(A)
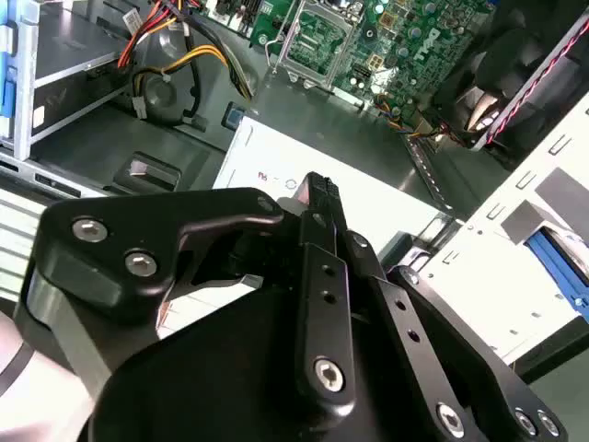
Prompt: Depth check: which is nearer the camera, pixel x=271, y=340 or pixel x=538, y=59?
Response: I'd say pixel x=271, y=340.

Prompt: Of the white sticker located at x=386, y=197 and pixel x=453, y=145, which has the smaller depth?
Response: The white sticker located at x=386, y=197 is nearer the lens.

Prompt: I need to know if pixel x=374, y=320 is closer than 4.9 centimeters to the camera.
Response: No.

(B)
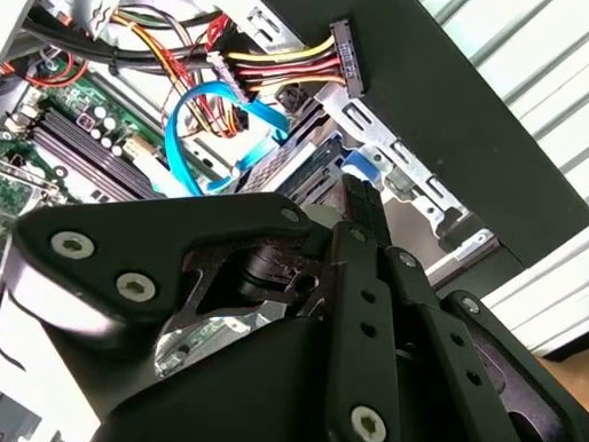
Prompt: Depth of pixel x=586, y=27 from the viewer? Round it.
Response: Looks like 30 centimeters.

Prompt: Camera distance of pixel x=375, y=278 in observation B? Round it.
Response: 10 centimeters from the camera.

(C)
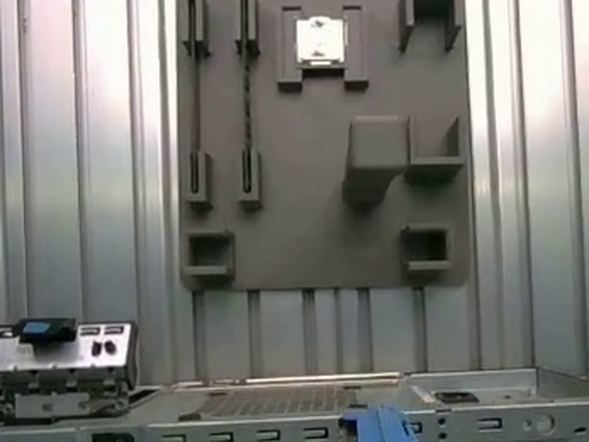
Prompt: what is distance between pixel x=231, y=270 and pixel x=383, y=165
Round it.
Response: I'd say 17 centimeters.

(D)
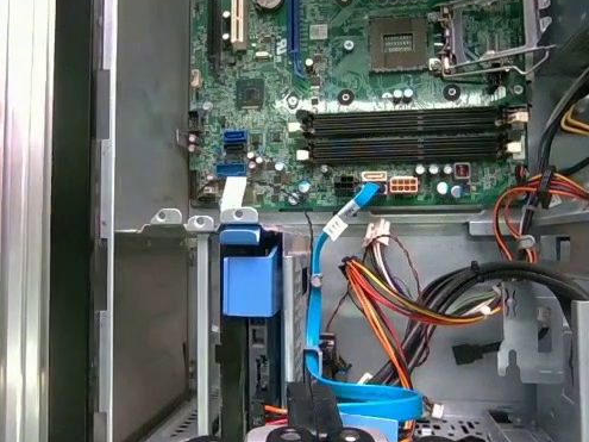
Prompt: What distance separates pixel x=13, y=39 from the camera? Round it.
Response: Its depth is about 40 centimeters.

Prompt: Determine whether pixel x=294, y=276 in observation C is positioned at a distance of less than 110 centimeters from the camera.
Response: Yes.

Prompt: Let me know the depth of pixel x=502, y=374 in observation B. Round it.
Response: About 10 centimeters.

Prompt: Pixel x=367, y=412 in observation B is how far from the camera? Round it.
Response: 7 centimeters, roughly.

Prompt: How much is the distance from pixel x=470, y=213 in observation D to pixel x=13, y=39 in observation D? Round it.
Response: They're about 41 centimeters apart.

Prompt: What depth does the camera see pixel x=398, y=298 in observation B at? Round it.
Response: Looks like 11 centimeters.

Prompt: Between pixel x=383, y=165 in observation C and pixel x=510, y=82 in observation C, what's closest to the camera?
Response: Pixel x=383, y=165 in observation C is nearer.

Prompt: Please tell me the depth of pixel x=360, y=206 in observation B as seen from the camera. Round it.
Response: That's 15 centimeters.

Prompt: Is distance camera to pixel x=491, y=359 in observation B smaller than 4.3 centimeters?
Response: No.

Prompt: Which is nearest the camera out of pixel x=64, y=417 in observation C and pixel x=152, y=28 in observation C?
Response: Pixel x=64, y=417 in observation C.

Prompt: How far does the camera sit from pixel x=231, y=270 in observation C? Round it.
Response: About 47 centimeters.

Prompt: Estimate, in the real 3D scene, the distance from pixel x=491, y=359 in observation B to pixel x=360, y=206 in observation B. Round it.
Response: Looks like 6 centimeters.

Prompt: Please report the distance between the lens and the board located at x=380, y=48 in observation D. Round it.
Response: Close to 34 centimeters.

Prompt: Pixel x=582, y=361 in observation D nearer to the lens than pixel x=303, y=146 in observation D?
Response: Yes.

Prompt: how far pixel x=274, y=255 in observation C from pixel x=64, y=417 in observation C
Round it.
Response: About 18 centimeters.

